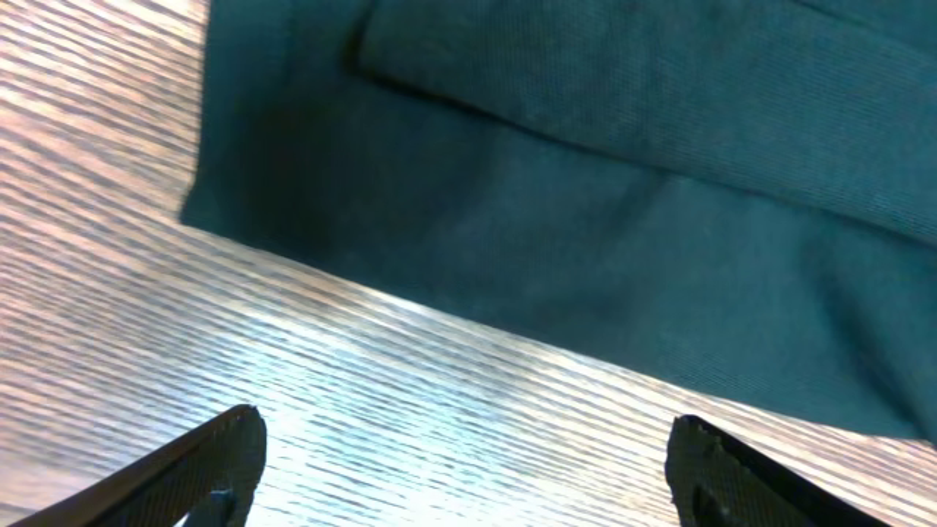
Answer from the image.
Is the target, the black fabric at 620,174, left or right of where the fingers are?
right

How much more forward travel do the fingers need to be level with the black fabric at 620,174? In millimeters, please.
64

